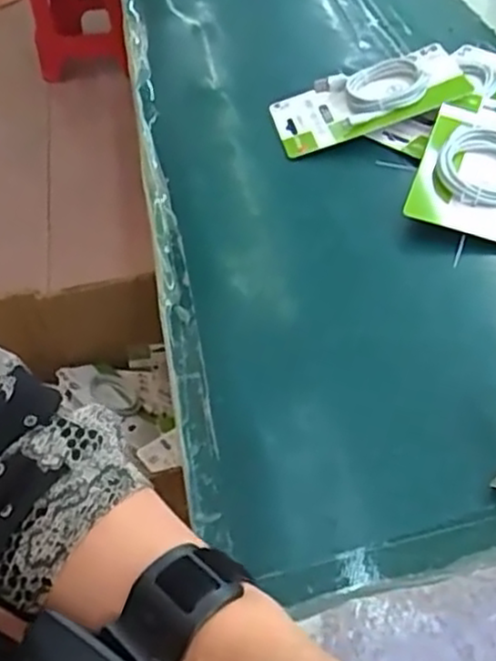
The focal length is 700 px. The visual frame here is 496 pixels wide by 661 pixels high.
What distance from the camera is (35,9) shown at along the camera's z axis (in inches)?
96.19

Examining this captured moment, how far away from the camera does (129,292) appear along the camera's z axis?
105.7 centimetres

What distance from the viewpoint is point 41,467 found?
32.9 centimetres

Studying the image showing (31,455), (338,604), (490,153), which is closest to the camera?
(31,455)

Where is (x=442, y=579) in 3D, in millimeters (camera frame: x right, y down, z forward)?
(100, 127, 365)

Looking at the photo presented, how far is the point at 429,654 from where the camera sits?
1.124 ft

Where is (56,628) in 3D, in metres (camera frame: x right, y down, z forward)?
(-0.076, 0.119, 0.293)

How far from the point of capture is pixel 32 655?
0.286 meters

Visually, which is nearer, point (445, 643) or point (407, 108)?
point (445, 643)

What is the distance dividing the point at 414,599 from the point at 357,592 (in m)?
0.029

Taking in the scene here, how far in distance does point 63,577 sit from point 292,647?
0.354 ft

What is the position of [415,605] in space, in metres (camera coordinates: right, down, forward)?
(0.085, 0.138, 0.359)

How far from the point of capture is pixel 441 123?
609 millimetres

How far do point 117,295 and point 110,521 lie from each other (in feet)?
2.513

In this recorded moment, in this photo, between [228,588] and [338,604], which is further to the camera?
[338,604]

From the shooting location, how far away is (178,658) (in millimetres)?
286

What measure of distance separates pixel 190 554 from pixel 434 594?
0.445 feet

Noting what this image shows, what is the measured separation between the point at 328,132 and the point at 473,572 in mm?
426

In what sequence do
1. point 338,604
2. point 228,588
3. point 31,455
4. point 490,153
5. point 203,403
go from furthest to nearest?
point 490,153 > point 203,403 > point 338,604 > point 31,455 > point 228,588

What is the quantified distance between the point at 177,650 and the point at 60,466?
0.098 meters

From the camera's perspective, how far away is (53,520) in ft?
1.058

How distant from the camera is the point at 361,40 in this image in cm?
83.3

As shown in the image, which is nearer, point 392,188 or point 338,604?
point 338,604
